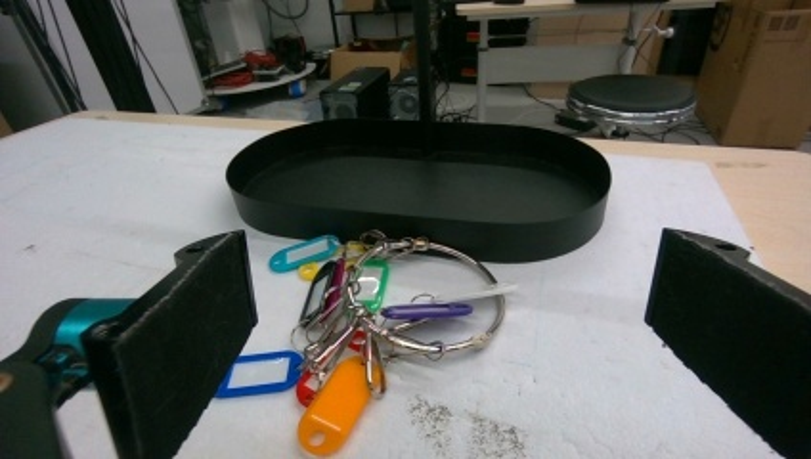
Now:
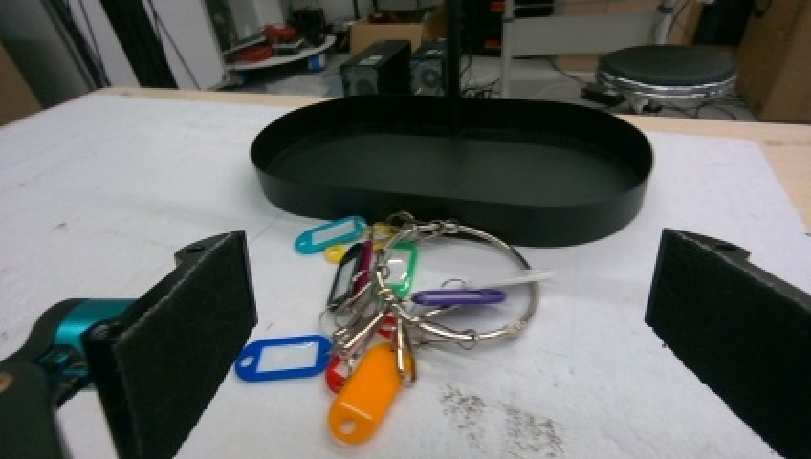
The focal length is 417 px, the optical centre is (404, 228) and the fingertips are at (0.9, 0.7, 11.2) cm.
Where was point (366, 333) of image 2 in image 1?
[336, 347]
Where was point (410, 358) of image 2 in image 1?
[379, 371]
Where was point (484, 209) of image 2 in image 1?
[454, 227]
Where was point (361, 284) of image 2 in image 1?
[333, 300]
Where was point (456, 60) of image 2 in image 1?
[428, 85]
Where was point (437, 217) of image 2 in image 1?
[408, 234]
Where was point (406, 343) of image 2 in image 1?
[375, 356]
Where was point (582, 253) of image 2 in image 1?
[546, 268]
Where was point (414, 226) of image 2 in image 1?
[385, 244]
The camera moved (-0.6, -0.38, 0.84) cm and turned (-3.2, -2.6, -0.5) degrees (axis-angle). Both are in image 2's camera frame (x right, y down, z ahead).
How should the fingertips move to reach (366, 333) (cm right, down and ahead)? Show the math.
Same point in image 1: (336, 347)
Lens distortion: small
Without the rotation = (336, 347) rotated by (3.2, 2.6, 0.5) degrees = (355, 321)
Parallax in y = 321 − 333 = -12 px
Pixels from centre = 321 − 228 = 93 px
Depth = (focal length × move down − pixels from centre × move ahead) / parallax = (417 × (-0.38) − 93 × 0.84) / (-12) = (-158.46 − 78.12) / (-12) = -236.58 / (-12) = 19.7 cm
Right of the camera = (x − centre x) × depth / focal length = (366 − 404) × 19.7 / 417 = -1.8 cm
Down from the camera = (y − centre y) × depth / focal length = (333 − 228) × 19.7 / 417 = 5.0 cm
Offset = (right, down, depth) − fingertips = (-1.8, 5.0, 19.7) − (0.9, 0.7, 11.2) = (-2.7, 4.3, 8.5) cm
Would closing now pinch that exact spot? no
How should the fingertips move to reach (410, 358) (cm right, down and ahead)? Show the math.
Same point in image 1: (379, 371)
Lens distortion: small
Without the rotation = (379, 371) rotated by (3.2, 2.6, 0.5) degrees = (397, 345)
Parallax in x = 397 − 410 = -13 px
Pixels from centre = 397 − 404 = -7 px
Depth = (focal length × move right − pixels from centre × move ahead) / parallax = (417 × (-0.6) − (-7) × 0.84) / (-13) = (-250.2 − (-5.88)) / (-13) = -244.32 / (-13) = 18.8 cm
Right of the camera = (x − centre x) × depth / focal length = (410 − 404) × 18.8 / 417 = 0.3 cm
Down from the camera = (y − centre y) × depth / focal length = (358 − 228) × 18.8 / 417 = 5.9 cm
Offset = (right, down, depth) − fingertips = (0.3, 5.9, 18.8) − (0.9, 0.7, 11.2) = (-0.6, 5.2, 7.6) cm
Would closing now pinch that exact spot? no
